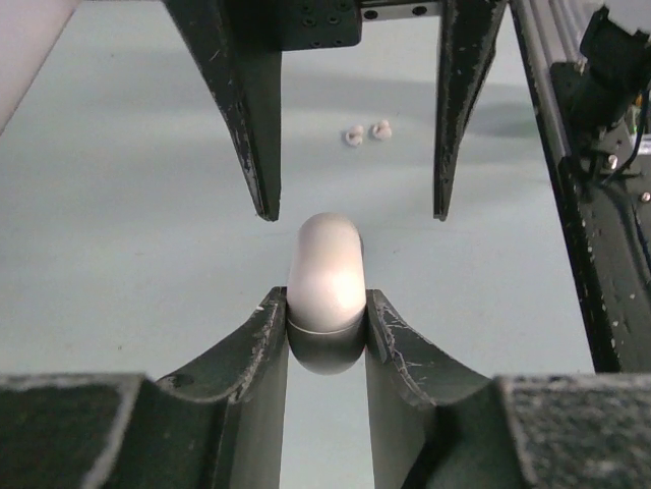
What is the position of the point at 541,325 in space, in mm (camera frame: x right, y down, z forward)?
(213, 80, 423)

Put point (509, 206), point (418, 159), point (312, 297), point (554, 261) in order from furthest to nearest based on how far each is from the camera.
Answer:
1. point (418, 159)
2. point (509, 206)
3. point (554, 261)
4. point (312, 297)

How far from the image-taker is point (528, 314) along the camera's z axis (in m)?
0.43

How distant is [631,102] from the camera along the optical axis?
0.49m

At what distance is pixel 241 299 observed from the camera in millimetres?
451

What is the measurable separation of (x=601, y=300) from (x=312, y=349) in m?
0.41

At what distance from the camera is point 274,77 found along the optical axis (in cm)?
18.7

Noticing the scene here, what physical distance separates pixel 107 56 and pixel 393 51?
1.395 feet

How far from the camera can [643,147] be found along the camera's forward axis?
52.4 cm

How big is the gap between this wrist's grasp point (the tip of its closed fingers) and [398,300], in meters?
0.30

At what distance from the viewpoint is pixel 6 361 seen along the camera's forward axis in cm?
42.8

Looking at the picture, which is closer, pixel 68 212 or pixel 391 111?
pixel 68 212

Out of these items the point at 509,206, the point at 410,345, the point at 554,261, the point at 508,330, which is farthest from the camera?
the point at 509,206

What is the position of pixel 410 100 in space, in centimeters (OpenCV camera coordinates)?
(11.4, -19.3, 58.5)

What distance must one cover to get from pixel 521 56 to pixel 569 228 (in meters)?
0.29

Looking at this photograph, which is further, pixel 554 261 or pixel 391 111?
pixel 391 111

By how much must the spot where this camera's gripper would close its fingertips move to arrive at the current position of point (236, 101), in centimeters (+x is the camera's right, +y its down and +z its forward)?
(-3.3, -6.9, 0.4)

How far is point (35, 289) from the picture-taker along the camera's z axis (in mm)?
466

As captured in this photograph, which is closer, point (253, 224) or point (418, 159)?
point (253, 224)

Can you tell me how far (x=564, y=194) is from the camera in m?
0.51

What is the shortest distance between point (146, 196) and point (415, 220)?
12.42 inches

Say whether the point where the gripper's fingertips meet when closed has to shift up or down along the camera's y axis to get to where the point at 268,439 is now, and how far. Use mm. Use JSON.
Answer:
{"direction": "down", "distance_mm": 18}

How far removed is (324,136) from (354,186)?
0.292 ft

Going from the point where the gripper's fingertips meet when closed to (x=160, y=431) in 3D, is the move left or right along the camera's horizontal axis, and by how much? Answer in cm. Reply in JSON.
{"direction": "left", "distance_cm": 1.8}

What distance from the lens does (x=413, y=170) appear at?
1.723 feet

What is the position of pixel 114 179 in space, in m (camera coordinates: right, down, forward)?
(-0.256, -0.079, 0.536)

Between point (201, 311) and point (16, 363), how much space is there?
0.18m
